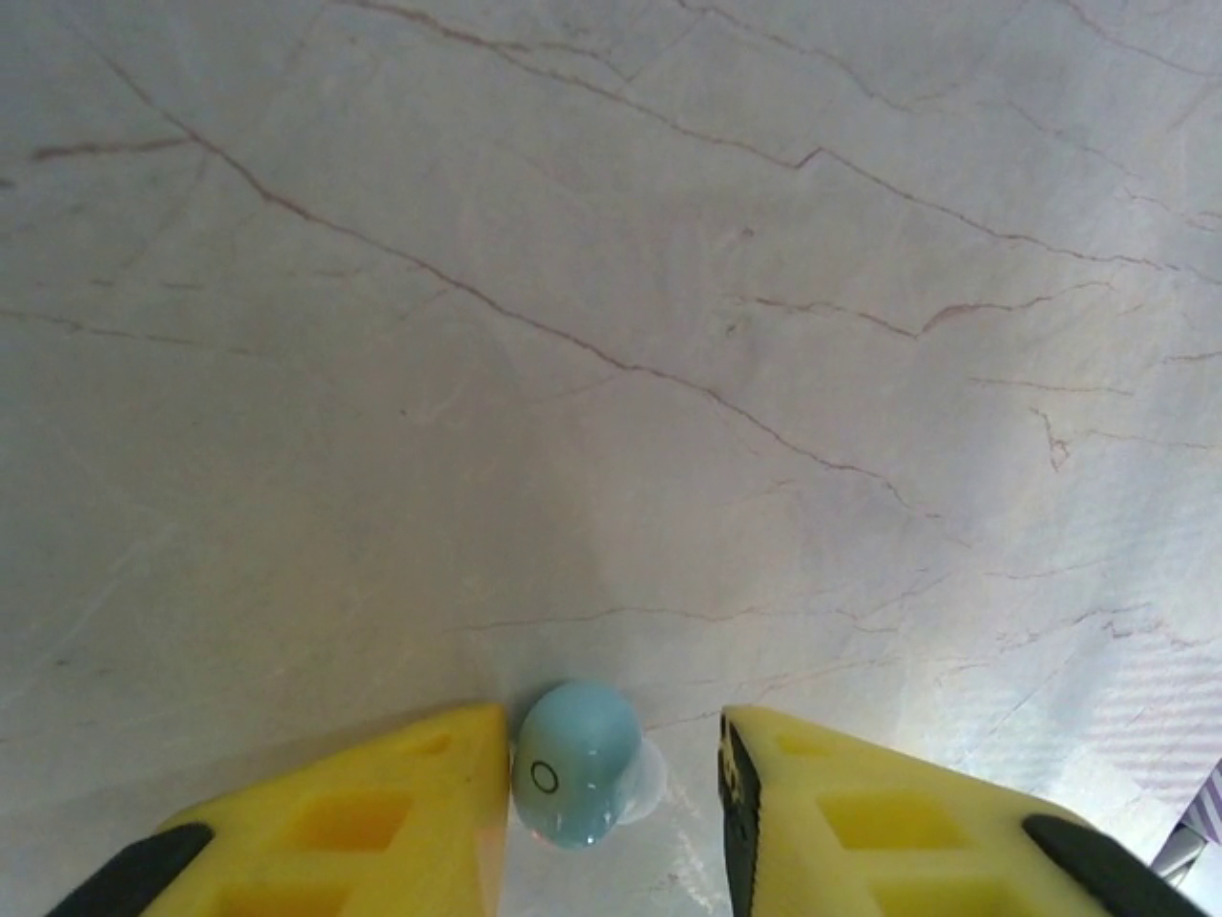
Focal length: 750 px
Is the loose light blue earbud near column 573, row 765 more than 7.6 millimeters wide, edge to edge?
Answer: yep
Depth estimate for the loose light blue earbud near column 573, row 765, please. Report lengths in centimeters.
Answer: The depth is 8.8 centimeters.
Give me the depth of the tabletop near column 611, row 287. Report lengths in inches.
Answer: It's 3.0 inches away.
